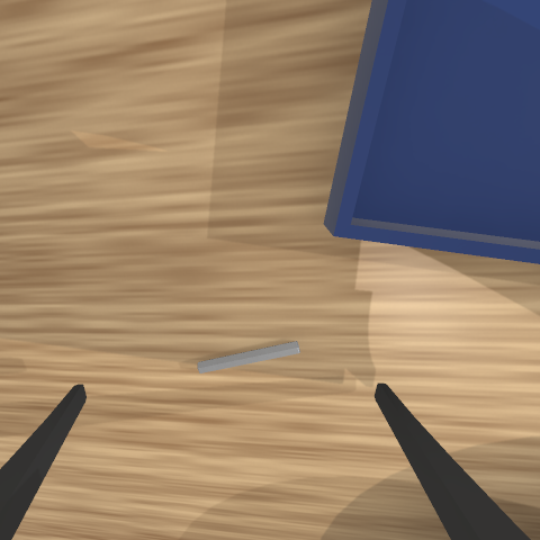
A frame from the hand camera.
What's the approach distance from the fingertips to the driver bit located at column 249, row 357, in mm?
7 millimeters or so.
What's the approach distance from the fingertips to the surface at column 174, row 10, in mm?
21 millimeters or so.
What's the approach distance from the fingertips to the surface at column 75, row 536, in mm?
15 millimeters or so.
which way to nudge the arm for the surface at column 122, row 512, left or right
The answer is left.
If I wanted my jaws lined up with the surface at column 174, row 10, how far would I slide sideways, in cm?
About 1.4 centimeters left.
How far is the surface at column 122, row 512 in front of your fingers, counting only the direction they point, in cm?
The surface at column 122, row 512: 1.3 centimeters.
